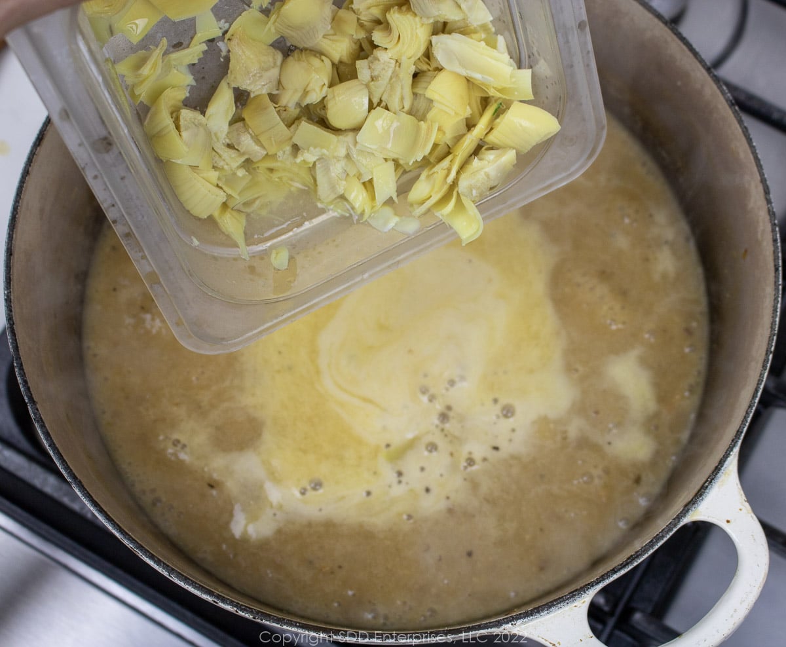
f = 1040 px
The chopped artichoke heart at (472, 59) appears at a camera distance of thirty-four centimetres.
